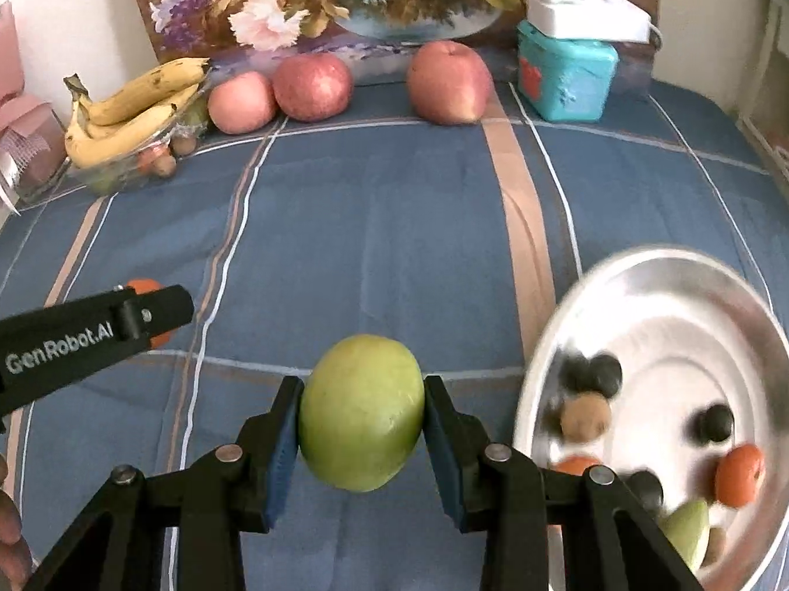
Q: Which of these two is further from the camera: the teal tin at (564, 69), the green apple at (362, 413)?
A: Probably the teal tin.
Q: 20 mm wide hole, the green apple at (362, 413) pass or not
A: no
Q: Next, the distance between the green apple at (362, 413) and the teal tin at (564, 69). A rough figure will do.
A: Straight line: 31 cm.
